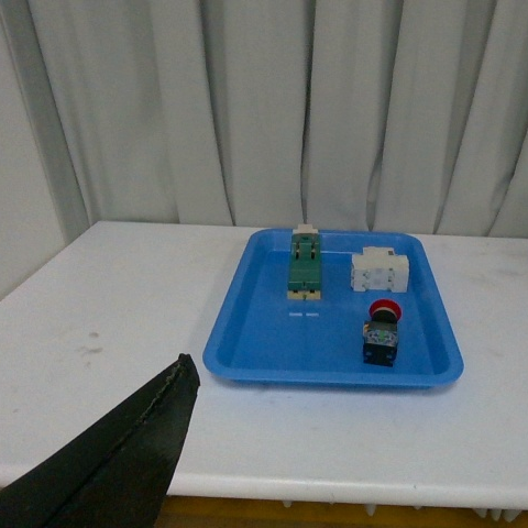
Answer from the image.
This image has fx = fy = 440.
Question: Along the direction of approach, how far does the blue tray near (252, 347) lie ahead of the tips? [cm] Digits only.
Answer: 31.2

Question: whats the distance to the button from the gripper fingers
[cm] Digits only.
Answer: 38.1

Question: Would the gripper have to move left or right to meet the blue tray?
Answer: left

